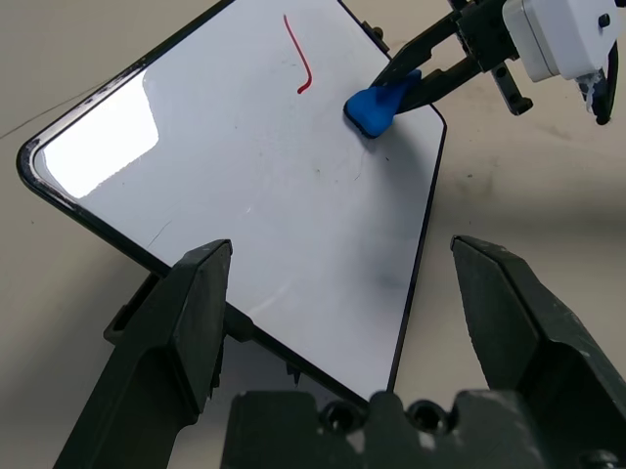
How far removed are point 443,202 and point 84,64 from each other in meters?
0.451

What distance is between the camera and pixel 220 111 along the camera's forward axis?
206 mm

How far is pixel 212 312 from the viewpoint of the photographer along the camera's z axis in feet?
0.338

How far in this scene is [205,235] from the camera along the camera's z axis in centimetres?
17.6

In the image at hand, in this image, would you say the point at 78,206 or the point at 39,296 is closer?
the point at 78,206

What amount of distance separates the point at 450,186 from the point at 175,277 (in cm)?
27.9

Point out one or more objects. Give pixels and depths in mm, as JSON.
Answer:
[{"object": "eraser", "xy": [377, 108], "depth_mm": 278}]

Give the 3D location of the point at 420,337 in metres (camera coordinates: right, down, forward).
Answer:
(0.063, 0.061, 0.233)

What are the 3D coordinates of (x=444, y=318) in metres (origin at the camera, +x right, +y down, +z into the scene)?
(0.081, 0.051, 0.242)

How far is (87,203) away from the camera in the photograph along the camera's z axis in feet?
0.492

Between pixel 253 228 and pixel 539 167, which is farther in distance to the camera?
pixel 539 167

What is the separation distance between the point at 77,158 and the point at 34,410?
0.449ft

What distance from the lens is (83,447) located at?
5.9cm

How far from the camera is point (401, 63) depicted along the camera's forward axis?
0.898ft

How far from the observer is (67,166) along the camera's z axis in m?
0.149

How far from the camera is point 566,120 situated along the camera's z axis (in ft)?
1.263

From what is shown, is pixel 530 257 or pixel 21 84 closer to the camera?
pixel 530 257

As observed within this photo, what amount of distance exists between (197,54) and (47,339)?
183mm
